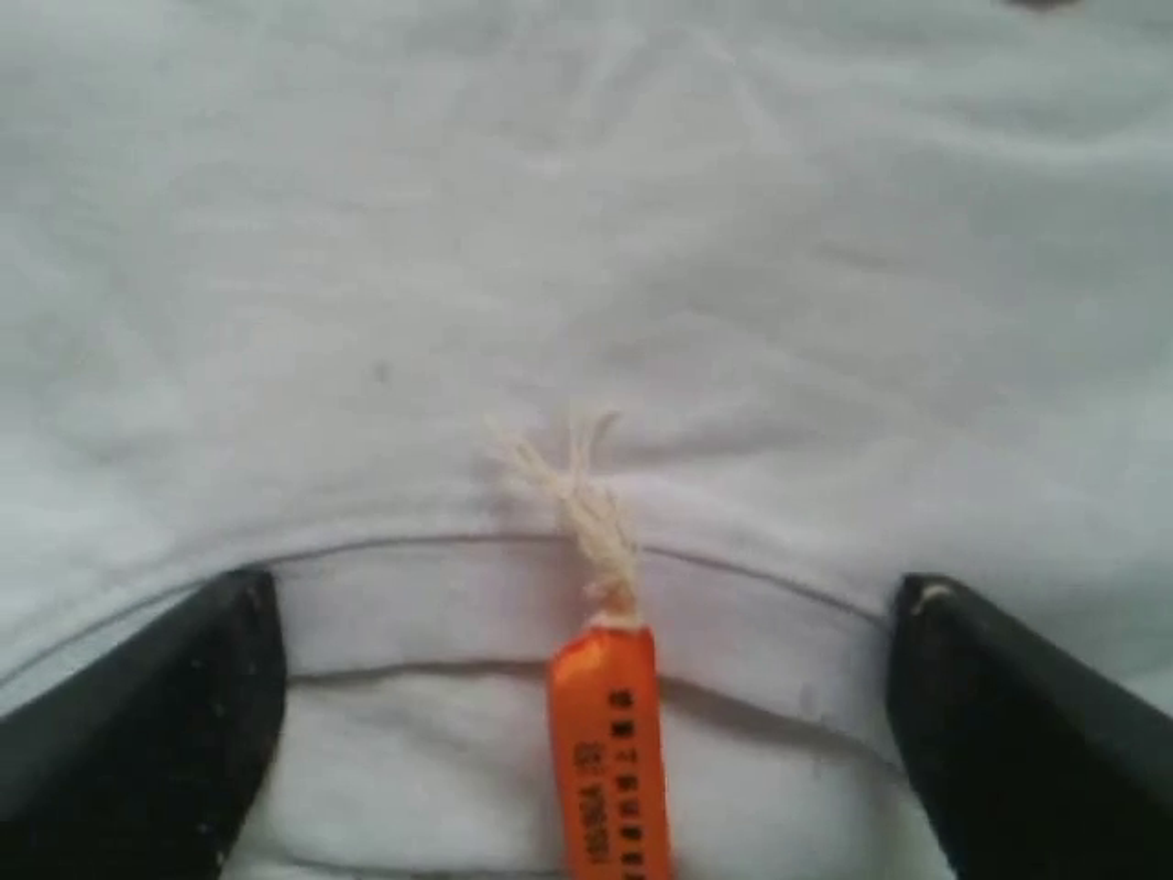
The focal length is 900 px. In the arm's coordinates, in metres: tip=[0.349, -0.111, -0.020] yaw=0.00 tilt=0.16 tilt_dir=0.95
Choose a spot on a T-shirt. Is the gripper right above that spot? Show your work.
T-shirt: at (849, 242)
Spot straight below the gripper: (595, 640)
Gap right in the image: about 0.029 m
Gap up in the image: about 0.053 m
Image right, in the arm's axes = (cos(yaw), sin(yaw)) = (cos(0.00), sin(0.00)) = (1.000, 0.000)
Image up, in the arm's axes = (-sin(yaw), cos(yaw)) = (0.000, 1.000)
Move = gap right * image right + gap up * image up = 0.029 * (1.000, 0.000) + 0.053 * (0.000, 1.000) = (0.029, 0.053) m
Target = tip + move = (0.349, -0.111) + (0.029, 0.053) = (0.378, -0.058) m
Length of the move = sqrt(0.029^2 + 0.053^2) = 0.060 m
Lined up (within 0.02 m)? 0.060 >= 0.02, so no
